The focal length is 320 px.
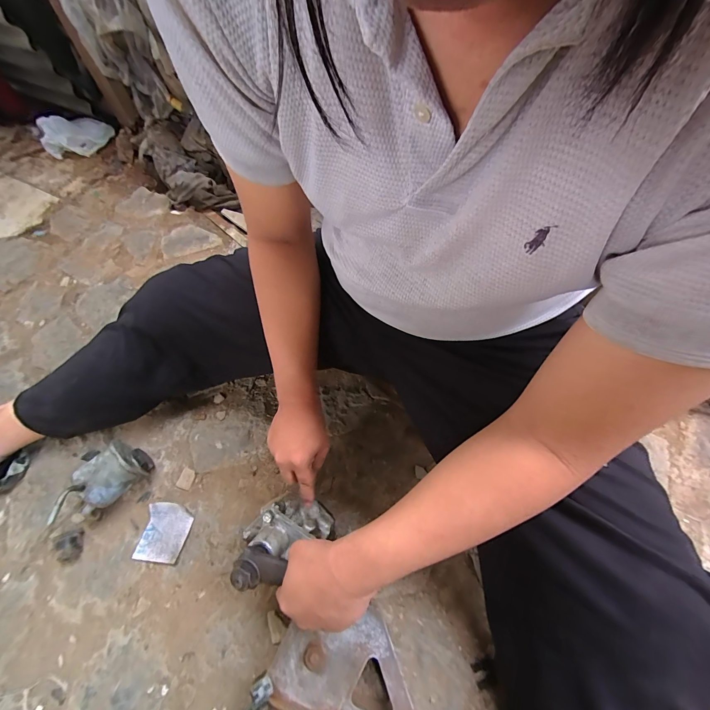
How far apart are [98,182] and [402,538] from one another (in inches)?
53.29

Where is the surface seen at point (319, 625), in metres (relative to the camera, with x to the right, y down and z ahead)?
(-0.038, 0.295, 0.350)

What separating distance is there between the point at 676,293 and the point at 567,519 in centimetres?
26.0

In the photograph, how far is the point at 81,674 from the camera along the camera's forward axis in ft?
1.616

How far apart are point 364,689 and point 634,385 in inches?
22.32

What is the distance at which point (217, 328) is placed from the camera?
1.906 ft

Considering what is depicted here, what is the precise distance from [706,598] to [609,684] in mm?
123

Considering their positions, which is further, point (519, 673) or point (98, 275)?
point (98, 275)

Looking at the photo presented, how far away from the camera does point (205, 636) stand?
51.9 cm

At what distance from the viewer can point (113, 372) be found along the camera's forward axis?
0.587 meters

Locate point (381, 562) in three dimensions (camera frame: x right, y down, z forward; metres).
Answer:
(0.026, 0.204, 0.316)

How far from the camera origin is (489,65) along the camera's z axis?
0.576 feet

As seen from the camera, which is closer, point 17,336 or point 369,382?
point 369,382

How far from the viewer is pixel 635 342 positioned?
215 millimetres

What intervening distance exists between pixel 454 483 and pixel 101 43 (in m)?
1.299

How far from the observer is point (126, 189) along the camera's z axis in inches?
39.93

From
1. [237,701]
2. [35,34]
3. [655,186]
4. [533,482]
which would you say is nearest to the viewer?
[655,186]

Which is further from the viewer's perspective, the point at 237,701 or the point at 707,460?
the point at 707,460

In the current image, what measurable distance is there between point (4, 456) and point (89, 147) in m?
1.036

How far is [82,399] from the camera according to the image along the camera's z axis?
57.3 centimetres

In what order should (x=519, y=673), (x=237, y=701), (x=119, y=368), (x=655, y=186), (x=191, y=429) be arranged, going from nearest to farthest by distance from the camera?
1. (x=655, y=186)
2. (x=519, y=673)
3. (x=237, y=701)
4. (x=119, y=368)
5. (x=191, y=429)

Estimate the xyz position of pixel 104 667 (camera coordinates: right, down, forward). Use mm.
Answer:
(-388, 484, 497)

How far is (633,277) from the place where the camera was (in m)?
0.206
